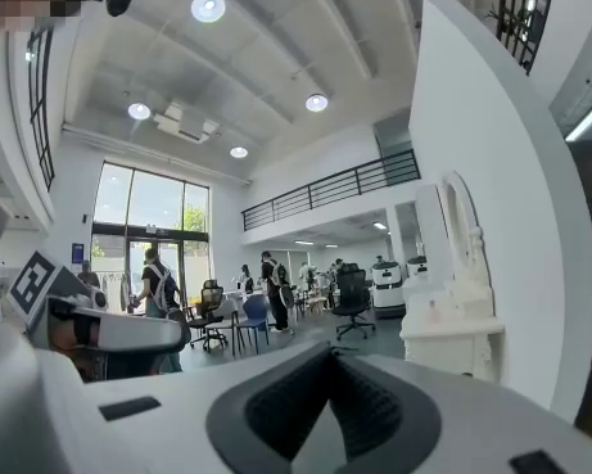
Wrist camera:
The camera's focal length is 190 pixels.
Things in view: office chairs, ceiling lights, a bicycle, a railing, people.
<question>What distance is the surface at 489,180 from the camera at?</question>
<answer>Close to 0.50 m.</answer>
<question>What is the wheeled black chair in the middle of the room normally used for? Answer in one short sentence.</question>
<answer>It is used for sitting, usually at a desk or table.</answer>
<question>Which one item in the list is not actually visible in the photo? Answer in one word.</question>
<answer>Bicycle</answer>
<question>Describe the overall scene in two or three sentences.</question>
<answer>This is a wide-angle view of a bright, high-ceilinged indoor space with white walls, a railed upper level and tall glass doors and windows. Several people are standing around among chairs and tables. A dark gripper is at the bottom of the view, and a white vanity with a mirror stands on the right.</answer>
